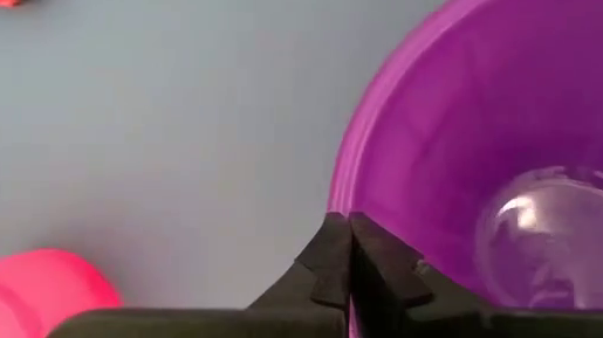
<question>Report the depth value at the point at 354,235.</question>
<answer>3.4 in</answer>
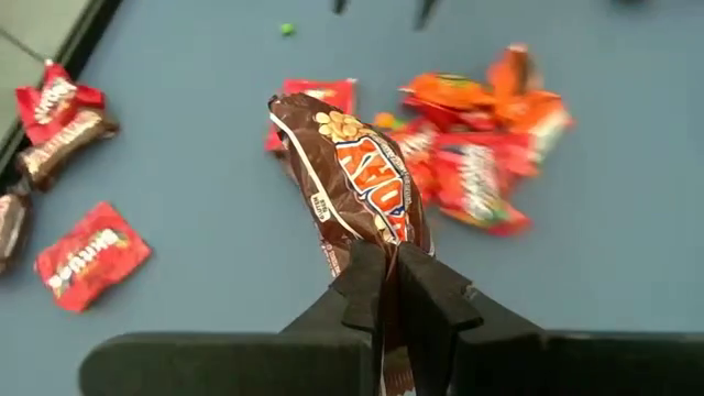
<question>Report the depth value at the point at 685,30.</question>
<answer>13.0 in</answer>
